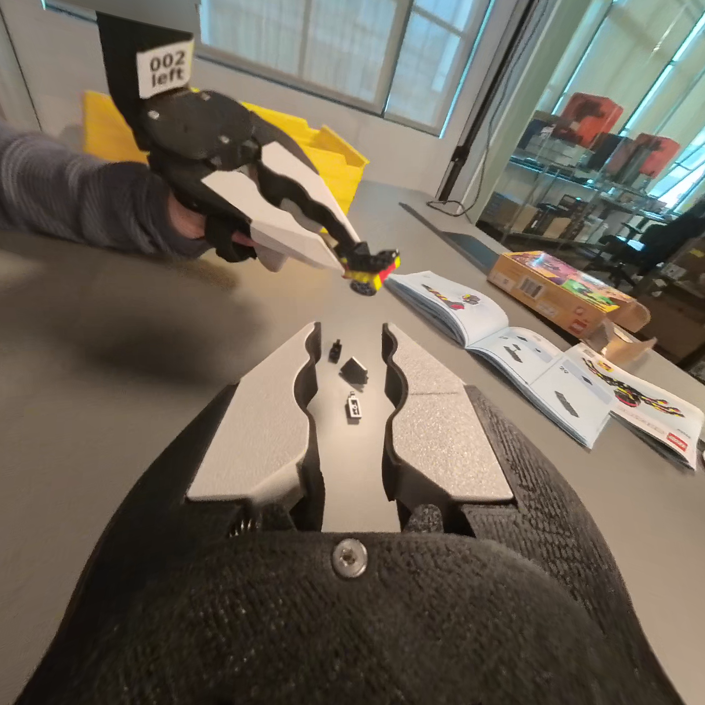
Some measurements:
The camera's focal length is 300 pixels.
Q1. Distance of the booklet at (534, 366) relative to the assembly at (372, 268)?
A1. 217mm.

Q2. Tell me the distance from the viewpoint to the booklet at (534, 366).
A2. 300mm.

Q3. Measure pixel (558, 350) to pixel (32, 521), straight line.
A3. 430mm.

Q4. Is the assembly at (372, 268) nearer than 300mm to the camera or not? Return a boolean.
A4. True

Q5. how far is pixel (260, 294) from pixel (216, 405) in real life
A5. 215mm.

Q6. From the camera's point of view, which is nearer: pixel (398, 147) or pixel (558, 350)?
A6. Pixel (558, 350).

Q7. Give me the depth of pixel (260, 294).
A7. 284mm.

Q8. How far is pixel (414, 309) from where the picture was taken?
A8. 341mm.

